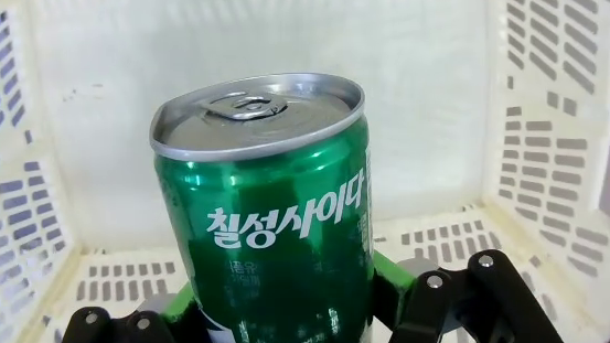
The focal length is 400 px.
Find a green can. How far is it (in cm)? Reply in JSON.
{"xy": [260, 162], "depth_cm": 8.3}
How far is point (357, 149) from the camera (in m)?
0.092
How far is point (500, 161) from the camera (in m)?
0.282
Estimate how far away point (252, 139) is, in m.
0.086
